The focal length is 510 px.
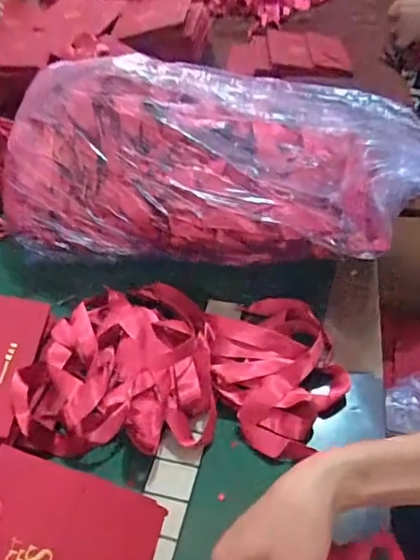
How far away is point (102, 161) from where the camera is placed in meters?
0.504

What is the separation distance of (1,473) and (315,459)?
0.745ft

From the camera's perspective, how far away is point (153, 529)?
0.392 m

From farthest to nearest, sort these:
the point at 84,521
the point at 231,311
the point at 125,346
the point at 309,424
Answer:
the point at 231,311
the point at 125,346
the point at 309,424
the point at 84,521

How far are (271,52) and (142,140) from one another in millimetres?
523

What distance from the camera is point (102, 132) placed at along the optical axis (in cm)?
50.2

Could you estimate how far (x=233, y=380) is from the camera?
0.468 metres

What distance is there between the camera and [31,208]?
56.7 cm

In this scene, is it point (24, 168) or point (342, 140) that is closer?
point (342, 140)

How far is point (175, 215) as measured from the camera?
0.499 meters

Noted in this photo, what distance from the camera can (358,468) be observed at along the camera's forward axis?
12.78 inches

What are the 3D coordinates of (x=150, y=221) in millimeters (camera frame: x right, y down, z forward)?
(-58, -57, 509)

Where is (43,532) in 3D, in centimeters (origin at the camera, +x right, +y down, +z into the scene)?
(-11.8, 18.0, 35.6)

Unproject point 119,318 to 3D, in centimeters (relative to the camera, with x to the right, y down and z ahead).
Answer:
(-9.0, 3.9, 51.0)

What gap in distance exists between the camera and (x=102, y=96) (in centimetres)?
50.4

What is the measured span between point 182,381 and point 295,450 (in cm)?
11.5

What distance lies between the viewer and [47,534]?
357mm

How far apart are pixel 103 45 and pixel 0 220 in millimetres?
333

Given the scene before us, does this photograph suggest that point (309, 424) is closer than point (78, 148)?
Yes

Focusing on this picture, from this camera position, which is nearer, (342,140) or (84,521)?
(84,521)

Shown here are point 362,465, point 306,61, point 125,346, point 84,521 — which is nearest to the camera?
point 362,465

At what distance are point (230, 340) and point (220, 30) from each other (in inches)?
31.08

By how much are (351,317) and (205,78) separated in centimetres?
29.1
